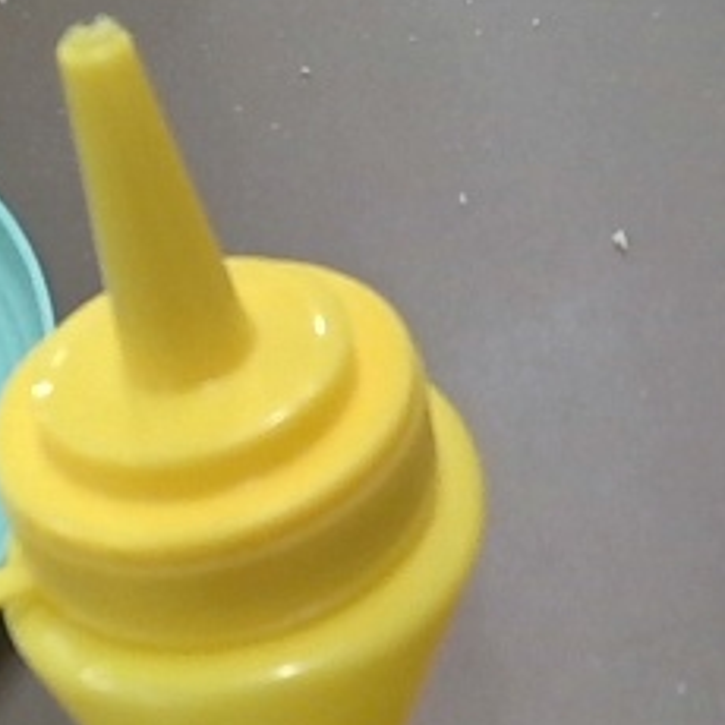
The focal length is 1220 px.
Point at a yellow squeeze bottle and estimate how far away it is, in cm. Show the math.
Location: (237, 480)
Opposite edges: (30, 659), (427, 385)
Span in pixels = sqrt((427 - 30)**2 + (659 - 385)**2) = 482 px
Physical span ~ 4.0 cm
Distance = focal length * physical span / span in pixels = 1220 * 4.0 / 482 = 10.1 cm
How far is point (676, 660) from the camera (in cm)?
28.7
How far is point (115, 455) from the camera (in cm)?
9.2
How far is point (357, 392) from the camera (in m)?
0.10
